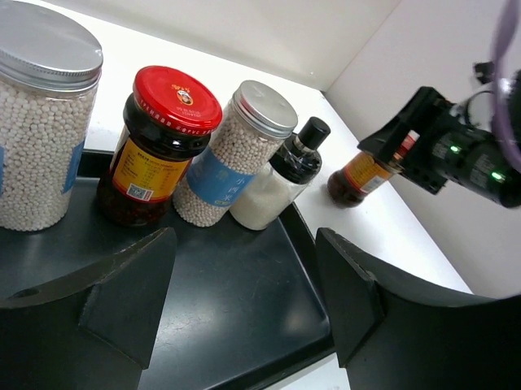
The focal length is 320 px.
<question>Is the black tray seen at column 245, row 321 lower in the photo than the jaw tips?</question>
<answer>yes</answer>
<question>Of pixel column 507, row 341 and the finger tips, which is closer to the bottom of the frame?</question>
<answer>pixel column 507, row 341</answer>
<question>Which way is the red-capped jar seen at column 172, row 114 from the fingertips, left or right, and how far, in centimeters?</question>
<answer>4.9 cm left</answer>
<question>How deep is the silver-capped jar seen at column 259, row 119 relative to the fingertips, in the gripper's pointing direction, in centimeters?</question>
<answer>12.1 cm</answer>
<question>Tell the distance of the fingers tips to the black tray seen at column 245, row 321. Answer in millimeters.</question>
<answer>178 mm</answer>
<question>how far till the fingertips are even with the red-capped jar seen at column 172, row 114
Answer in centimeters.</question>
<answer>9.3 cm</answer>
